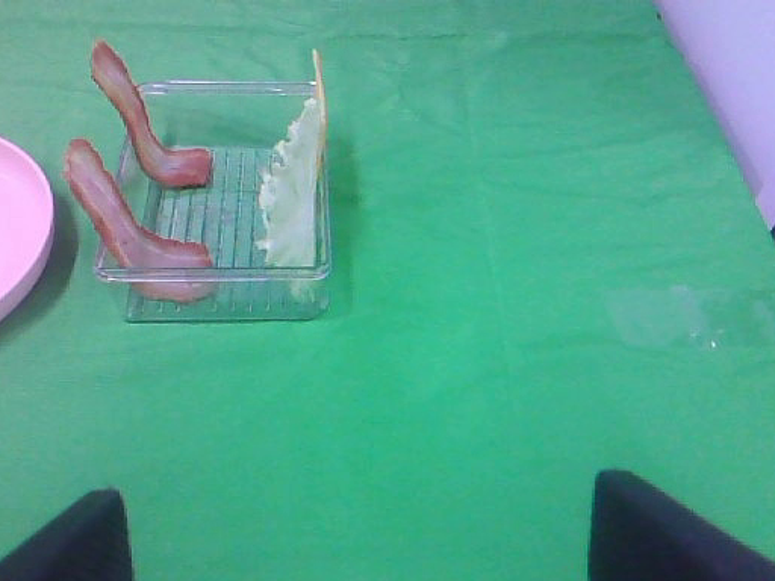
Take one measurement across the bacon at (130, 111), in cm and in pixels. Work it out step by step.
Physical span: about 10.3 cm
Opposite edges: (92, 71), (200, 185)
Apparent span = sqrt((200 - 92)^2 + (185 - 71)^2) = 157 px
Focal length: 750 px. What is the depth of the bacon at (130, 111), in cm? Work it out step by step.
Depth = focal length * physical span / apparent span = 750 * 10.3 / 157 = 49.2 cm
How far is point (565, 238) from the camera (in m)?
0.519
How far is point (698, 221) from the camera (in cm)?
53.5
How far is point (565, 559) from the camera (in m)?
0.372
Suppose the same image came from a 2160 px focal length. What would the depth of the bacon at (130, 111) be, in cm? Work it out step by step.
Depth = focal length * physical span / apparent span = 2160 * 10.3 / 157 = 141.7 cm
